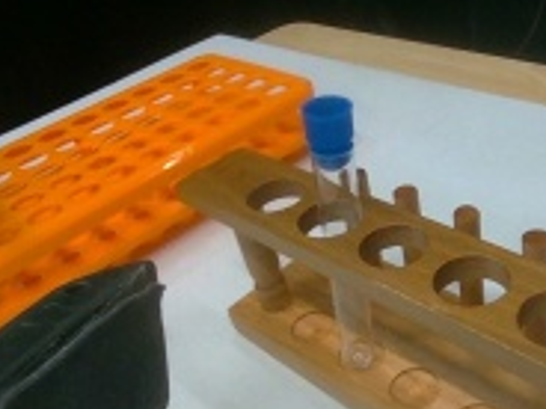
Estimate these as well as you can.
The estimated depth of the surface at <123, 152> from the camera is 40.0 cm.
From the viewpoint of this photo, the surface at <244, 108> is 42.5 cm away.
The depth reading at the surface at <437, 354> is 24.9 cm.
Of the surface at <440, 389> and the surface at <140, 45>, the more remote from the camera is the surface at <140, 45>.
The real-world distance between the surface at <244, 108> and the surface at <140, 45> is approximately 96.4 cm.
